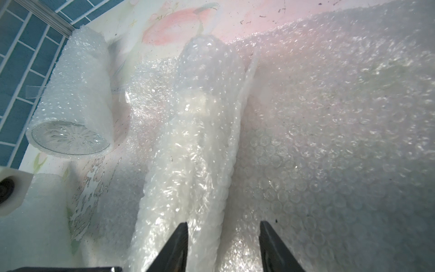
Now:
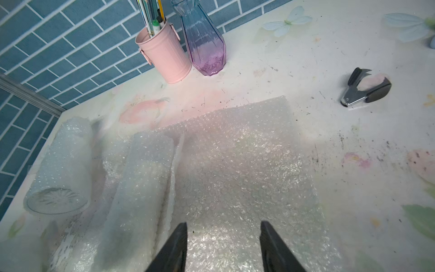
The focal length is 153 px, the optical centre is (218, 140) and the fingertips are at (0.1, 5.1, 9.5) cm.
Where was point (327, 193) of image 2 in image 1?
out of view
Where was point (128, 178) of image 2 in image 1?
[171, 119]
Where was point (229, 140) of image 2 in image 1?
[351, 71]
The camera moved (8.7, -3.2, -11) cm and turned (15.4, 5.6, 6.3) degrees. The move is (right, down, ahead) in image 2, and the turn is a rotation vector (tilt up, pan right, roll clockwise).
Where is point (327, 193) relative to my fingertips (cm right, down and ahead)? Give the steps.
Same point in image 1: out of view, so can't triangulate
Estimated depth: about 19.5 cm
Right of the camera: about 13.8 cm
Down from the camera: about 6.2 cm
From the fingertips = (right, down, depth) - fingertips = (13.8, 6.2, 19.5) - (0.1, 5.1, 9.5) = (13.7, 1.1, 10.0) cm
Between the fingers? no
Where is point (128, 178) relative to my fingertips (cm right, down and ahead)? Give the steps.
Same point in image 1: (171, 119)
Lens distortion: small
Without the rotation = (171, 119) rotated by (-15.4, -5.6, -6.3) degrees = (154, 167)
Parallax in x = 154 - 128 = 26 px
Pixels from centre = 154 - 218 = -64 px
Depth = (focal length * move right - pixels from centre * move ahead) / parallax = (153 * 8.7 - (-64) * (-11)) / 26 = (1331.1 - 704) / 26 = 627.1 / 26 = 24.1 cm
Right of the camera: about -14.3 cm
Down from the camera: about 5.5 cm
From the fingertips = (right, down, depth) - fingertips = (-14.3, 5.5, 24.1) - (0.1, 5.1, 9.5) = (-14.4, 0.4, 14.6) cm
Between the fingers? no
